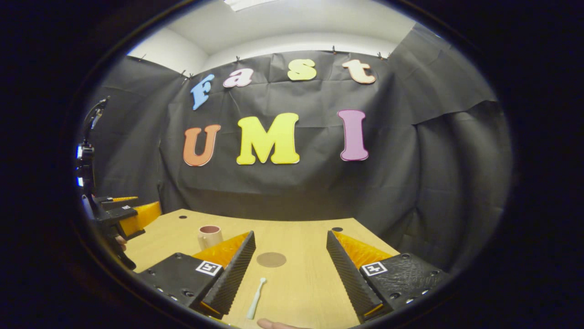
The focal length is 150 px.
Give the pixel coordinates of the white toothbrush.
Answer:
(255, 299)

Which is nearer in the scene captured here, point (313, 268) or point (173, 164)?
point (313, 268)

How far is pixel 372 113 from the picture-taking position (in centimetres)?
68.6

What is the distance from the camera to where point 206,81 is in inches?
35.05

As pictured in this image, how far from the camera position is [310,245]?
0.48 m

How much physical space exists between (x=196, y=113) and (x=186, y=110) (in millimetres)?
149

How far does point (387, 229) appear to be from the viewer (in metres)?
0.67

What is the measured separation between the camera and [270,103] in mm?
815

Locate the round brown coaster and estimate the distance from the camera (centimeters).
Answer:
(271,259), 38.0 centimeters

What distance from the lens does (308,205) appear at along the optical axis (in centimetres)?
76.0

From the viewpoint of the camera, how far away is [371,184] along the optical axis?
69.9 cm

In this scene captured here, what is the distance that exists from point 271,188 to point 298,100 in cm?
60.5

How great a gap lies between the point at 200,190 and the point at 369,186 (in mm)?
1010

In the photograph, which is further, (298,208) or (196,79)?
(196,79)

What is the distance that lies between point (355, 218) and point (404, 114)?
77.3cm

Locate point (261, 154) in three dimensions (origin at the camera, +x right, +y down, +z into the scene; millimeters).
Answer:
(-175, -85, 790)

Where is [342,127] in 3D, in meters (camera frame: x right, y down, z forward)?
(0.259, -0.243, 0.717)

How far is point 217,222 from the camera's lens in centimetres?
68.8
